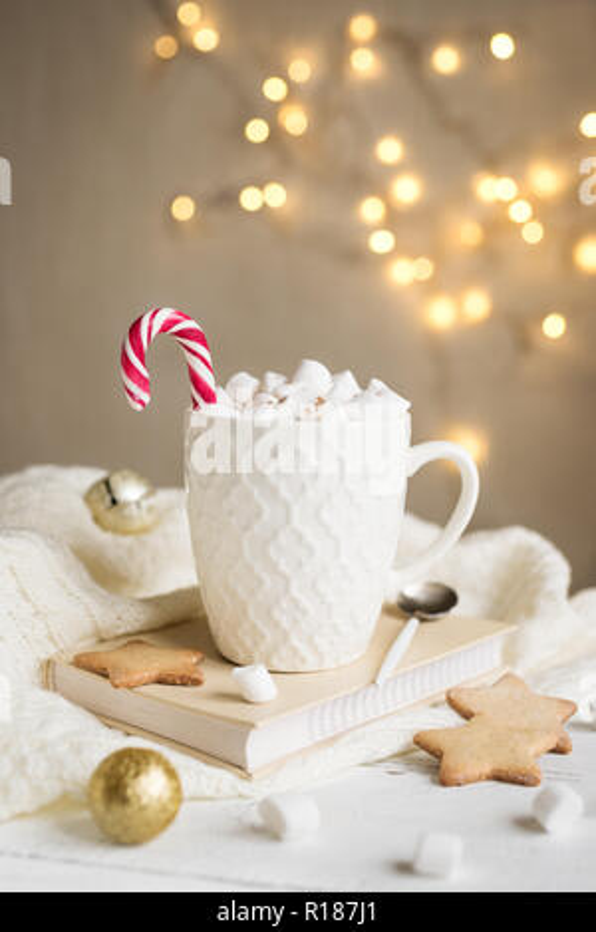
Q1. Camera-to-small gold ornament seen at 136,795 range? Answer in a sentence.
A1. Along the camera's viewing axis, the small gold ornament seen at 136,795 is 51 centimeters out.

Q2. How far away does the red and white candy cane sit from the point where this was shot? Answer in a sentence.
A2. The camera is separated from the red and white candy cane by 62 centimeters.

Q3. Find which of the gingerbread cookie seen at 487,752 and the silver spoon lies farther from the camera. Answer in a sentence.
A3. Between the silver spoon and the gingerbread cookie seen at 487,752, the one that lies farther from the camera is the silver spoon.

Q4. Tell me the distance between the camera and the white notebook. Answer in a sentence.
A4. Measured from the camera, the white notebook is 59 centimeters away.

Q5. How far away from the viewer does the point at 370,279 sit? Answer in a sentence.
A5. Seen from the camera, the point at 370,279 lies at a depth of 91 centimeters.

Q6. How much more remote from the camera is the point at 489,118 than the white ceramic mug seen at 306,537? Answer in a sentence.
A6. The depth gap between the white ceramic mug seen at 306,537 and the farther point at 489,118 is 25 centimeters.

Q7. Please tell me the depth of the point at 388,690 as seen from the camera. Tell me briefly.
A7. The point at 388,690 sits 62 centimeters from the camera.

